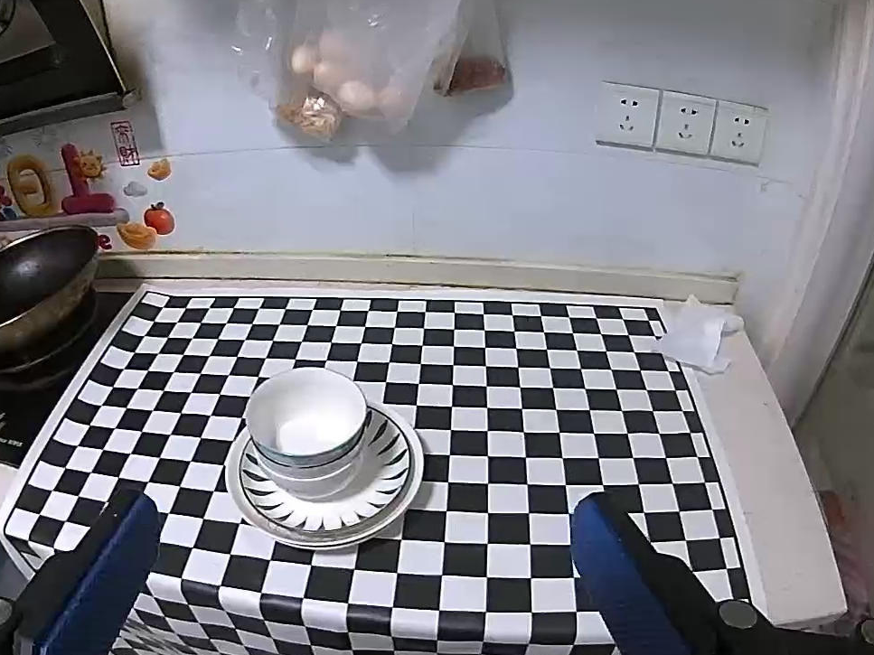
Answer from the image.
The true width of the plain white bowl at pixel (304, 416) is 11.5 centimeters.
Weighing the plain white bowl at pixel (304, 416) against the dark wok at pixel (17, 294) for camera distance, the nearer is the plain white bowl.
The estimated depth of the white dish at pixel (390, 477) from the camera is 56.4 centimeters.
